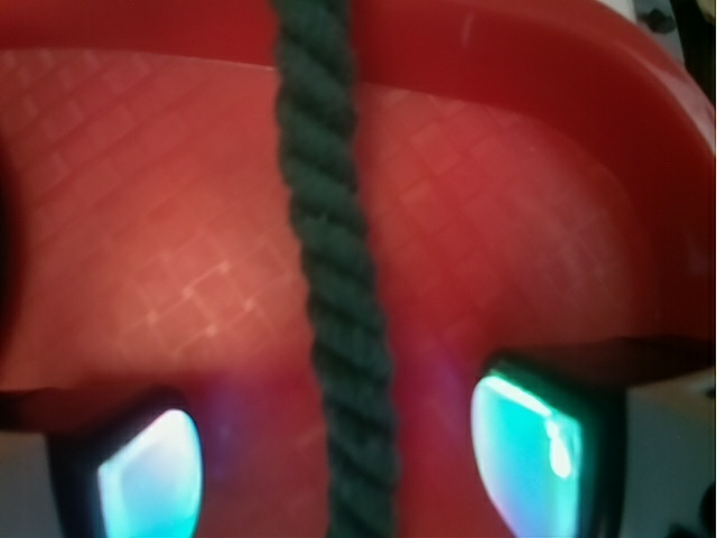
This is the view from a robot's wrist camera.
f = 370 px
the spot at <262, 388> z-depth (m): 0.071
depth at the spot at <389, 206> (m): 0.075
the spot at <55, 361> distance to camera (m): 0.071
